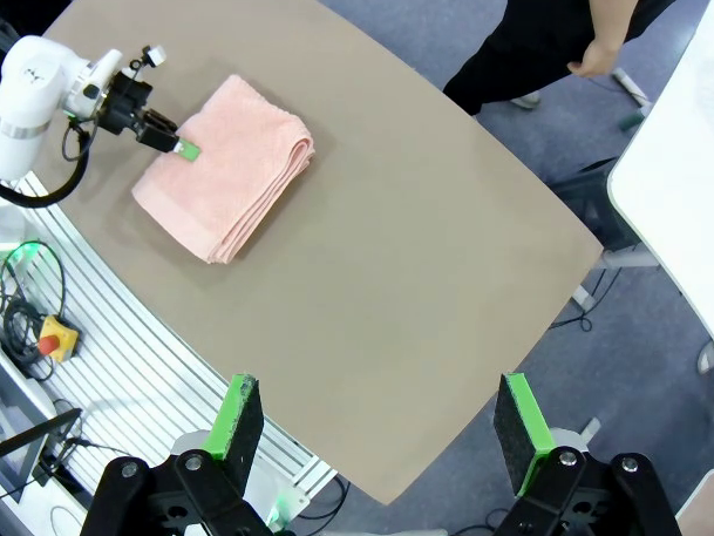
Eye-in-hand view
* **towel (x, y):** column 224, row 164
